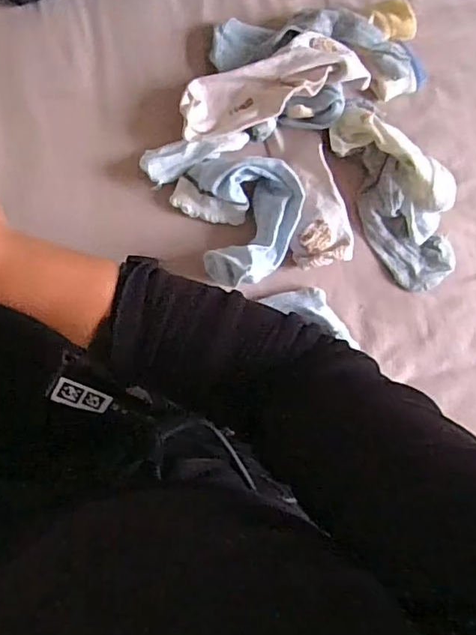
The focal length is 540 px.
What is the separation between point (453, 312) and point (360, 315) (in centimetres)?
9.8

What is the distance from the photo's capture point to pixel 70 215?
0.52 metres

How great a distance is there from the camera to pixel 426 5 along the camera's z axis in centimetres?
57.8

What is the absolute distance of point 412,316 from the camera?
58.4 centimetres

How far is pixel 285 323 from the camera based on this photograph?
1.153 ft

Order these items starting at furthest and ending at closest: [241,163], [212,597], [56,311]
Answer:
1. [241,163]
2. [212,597]
3. [56,311]

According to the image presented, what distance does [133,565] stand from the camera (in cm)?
39.9

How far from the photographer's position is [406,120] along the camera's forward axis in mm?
582

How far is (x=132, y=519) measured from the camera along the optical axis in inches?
16.10

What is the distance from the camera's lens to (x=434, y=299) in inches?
23.15

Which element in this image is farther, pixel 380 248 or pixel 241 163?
pixel 380 248

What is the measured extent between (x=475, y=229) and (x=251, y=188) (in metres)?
0.25

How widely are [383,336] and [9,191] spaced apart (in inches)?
16.20

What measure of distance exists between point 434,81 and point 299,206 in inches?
8.40

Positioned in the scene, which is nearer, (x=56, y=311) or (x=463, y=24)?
(x=56, y=311)

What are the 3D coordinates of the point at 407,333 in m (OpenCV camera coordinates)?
(0.173, 0.015, 0.584)

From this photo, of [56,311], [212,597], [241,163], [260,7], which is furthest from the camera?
[260,7]

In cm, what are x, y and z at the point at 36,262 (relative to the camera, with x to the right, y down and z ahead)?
(-12.5, -3.5, 31.9)

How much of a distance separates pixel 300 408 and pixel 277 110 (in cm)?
31.1

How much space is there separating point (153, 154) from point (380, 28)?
25.8 cm

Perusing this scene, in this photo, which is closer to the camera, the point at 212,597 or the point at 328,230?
the point at 212,597

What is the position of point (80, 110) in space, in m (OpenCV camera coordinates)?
(-0.161, -0.211, 0.522)

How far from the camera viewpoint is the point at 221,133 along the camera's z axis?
52.4 cm
